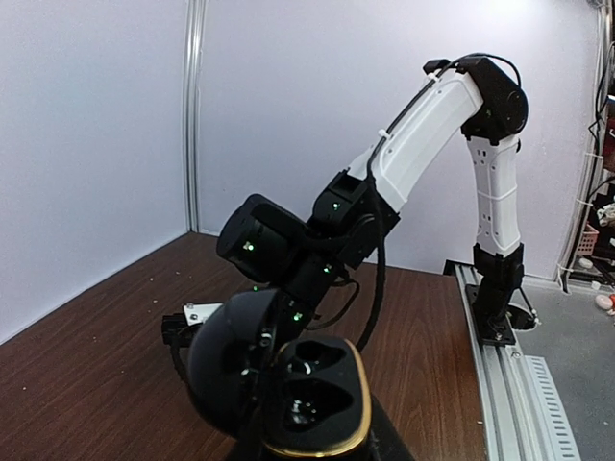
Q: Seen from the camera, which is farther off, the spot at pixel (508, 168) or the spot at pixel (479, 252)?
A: The spot at pixel (479, 252).
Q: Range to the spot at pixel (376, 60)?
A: 64.1 centimetres.
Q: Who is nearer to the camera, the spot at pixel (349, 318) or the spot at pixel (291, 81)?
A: The spot at pixel (349, 318).
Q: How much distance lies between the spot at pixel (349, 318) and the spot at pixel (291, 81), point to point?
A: 55.5 centimetres.
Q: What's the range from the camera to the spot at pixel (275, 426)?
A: 5.9 centimetres.
